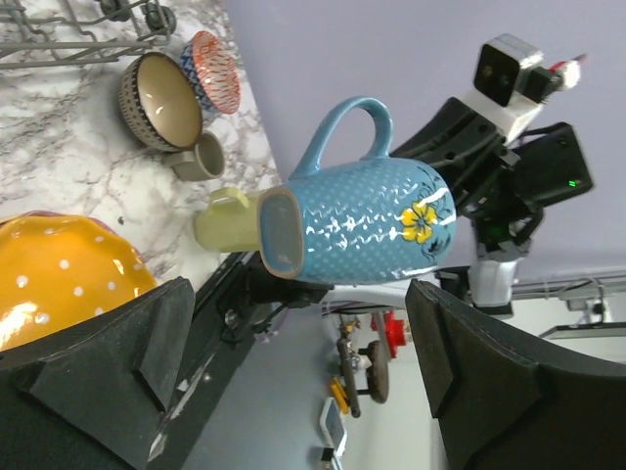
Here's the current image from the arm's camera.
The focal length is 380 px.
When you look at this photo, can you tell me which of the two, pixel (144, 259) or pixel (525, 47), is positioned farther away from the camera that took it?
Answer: Pixel (144, 259)
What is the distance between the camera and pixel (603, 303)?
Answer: 74.0 centimeters
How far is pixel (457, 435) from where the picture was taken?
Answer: 9.6 centimeters
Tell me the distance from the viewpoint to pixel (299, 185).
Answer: 20.1 centimeters
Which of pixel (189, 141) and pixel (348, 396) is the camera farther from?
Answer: Pixel (348, 396)
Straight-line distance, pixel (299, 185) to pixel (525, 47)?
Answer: 22.1 centimeters
